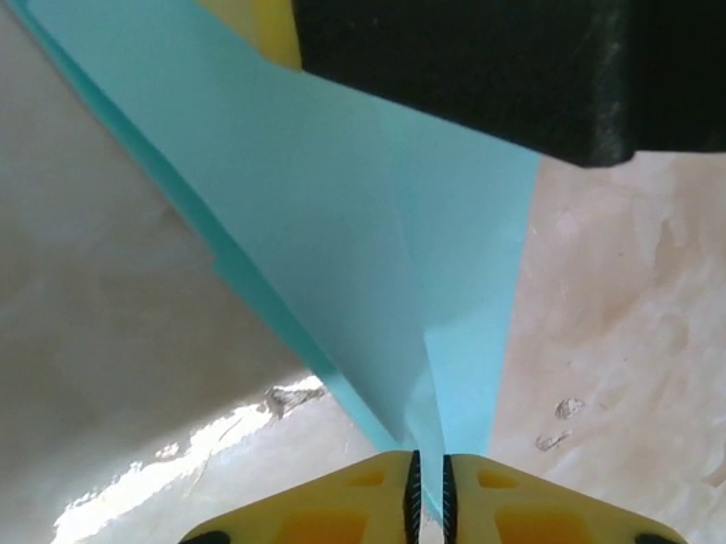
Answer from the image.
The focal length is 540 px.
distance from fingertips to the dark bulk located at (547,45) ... 0.073 meters.
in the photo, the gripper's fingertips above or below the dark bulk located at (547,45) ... Below.
